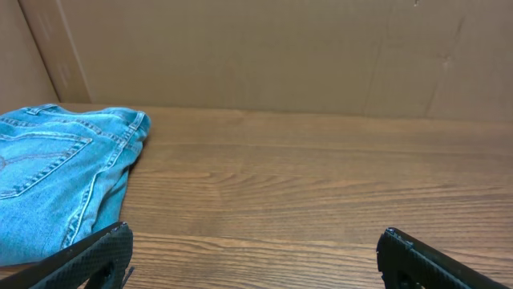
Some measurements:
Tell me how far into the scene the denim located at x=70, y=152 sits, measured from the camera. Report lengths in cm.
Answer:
around 33.8 cm
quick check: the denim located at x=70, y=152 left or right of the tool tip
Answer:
left
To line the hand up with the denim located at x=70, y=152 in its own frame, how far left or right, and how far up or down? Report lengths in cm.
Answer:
left: 24.5 cm and down: 8.5 cm
